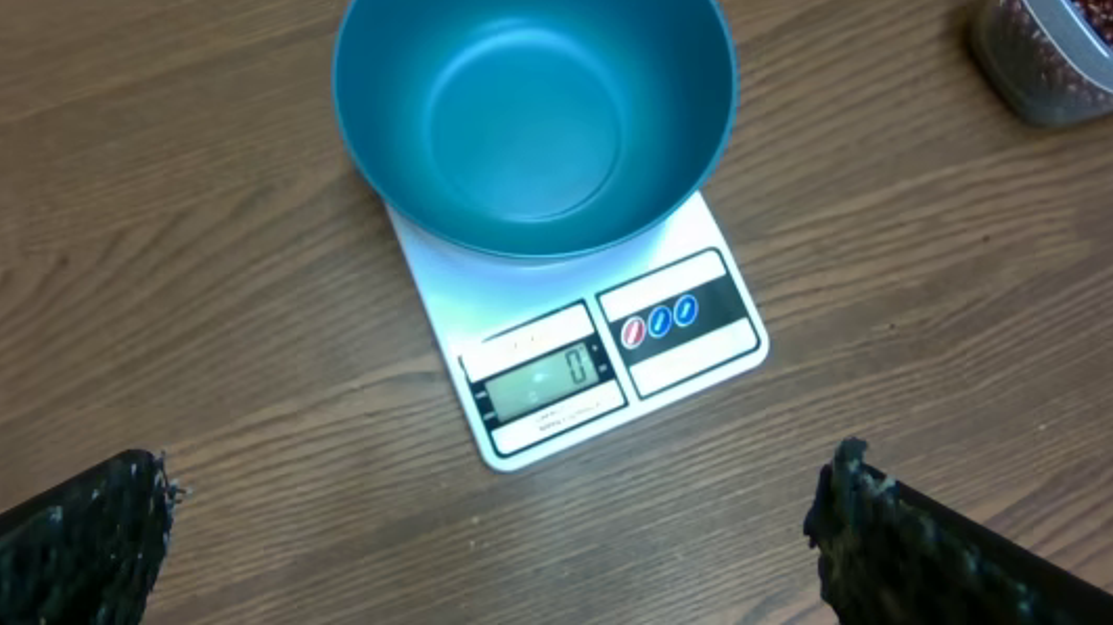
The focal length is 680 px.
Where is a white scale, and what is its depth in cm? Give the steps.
Pixel: (584, 339)
Opposite edges: (440, 345), (721, 236)
Size in the image = √((721 - 440)² + (345 - 236)²) = 301 px
Actual size ≈ 15.1 cm
Depth = focal length · actual size / size in the image = 680 · 15.1 / 301 = 34.1 cm
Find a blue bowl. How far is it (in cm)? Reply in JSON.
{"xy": [536, 78], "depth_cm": 35.5}
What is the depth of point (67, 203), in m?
0.371
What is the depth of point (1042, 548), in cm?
32.3
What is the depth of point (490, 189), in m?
0.347
